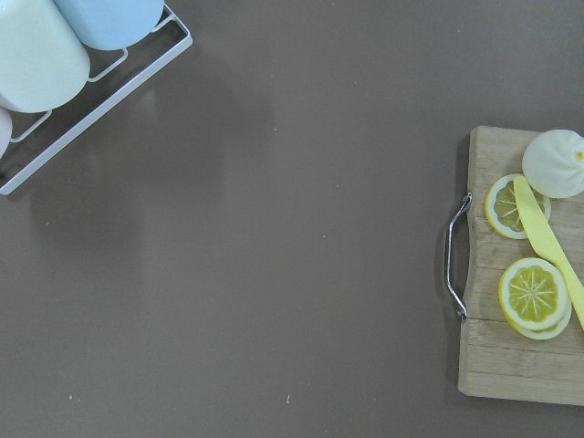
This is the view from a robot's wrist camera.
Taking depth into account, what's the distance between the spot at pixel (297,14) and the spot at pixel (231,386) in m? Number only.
0.353
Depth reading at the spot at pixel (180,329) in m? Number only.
0.373
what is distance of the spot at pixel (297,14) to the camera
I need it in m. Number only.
0.414
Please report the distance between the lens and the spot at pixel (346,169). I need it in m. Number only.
0.395
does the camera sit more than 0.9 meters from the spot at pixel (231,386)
No.
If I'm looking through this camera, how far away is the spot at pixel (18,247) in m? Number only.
0.379
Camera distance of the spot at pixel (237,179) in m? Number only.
0.392
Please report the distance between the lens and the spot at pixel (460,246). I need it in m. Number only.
0.389
